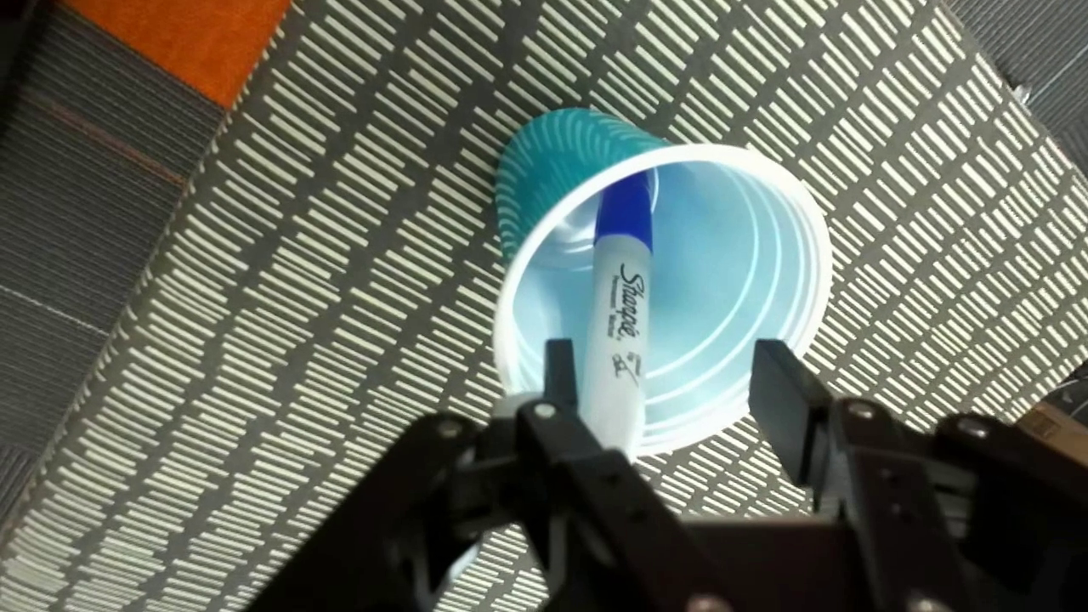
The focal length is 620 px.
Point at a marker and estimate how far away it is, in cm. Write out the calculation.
Location: (623, 297)
Endpoints: (591, 313), (649, 316)
Span in pixels = sqrt((649 - 591)^2 + (316 - 313)^2) = 58 px
Real span ≈ 1.8 cm
Depth = focal length * real span / span in pixels = 620 * 1.8 / 58 = 19.2 cm
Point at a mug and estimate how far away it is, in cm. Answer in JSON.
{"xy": [714, 280], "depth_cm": 20.8}
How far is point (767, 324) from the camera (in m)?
0.190
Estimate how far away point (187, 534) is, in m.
0.316
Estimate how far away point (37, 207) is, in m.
0.726
